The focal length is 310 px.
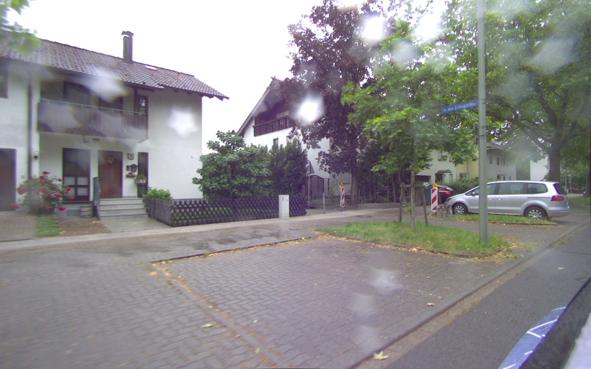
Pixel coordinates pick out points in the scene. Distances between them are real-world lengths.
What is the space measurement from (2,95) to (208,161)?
7342 mm

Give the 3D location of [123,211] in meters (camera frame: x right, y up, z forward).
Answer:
(-6.79, -1.19, 12.35)

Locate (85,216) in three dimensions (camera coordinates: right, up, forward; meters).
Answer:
(-8.56, -1.40, 12.67)

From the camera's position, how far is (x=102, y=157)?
13.7 m

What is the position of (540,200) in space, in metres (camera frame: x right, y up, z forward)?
(10.07, -0.74, 12.38)

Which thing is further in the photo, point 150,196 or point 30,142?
point 150,196

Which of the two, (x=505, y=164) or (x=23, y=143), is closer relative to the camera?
(x=23, y=143)

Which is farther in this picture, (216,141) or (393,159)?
(216,141)

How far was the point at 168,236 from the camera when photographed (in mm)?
8519

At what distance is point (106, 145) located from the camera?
13.6 metres

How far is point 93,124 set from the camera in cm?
1214

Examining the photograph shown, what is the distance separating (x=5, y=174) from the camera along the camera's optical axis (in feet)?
35.5

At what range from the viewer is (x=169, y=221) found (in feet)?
36.5

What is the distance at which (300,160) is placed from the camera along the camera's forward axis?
21068mm

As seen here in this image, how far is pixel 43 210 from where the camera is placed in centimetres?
1093

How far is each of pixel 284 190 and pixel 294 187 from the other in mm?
1599

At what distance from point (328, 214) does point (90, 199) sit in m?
10.5

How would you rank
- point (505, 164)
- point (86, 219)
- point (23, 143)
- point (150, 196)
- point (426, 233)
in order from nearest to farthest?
point (426, 233)
point (23, 143)
point (86, 219)
point (150, 196)
point (505, 164)

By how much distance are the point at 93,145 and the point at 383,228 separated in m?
12.5

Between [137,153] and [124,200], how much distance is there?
2568 millimetres

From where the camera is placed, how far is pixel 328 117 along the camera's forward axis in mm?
18099

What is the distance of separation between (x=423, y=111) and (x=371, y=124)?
1.34m

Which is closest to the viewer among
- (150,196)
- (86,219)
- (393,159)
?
(393,159)
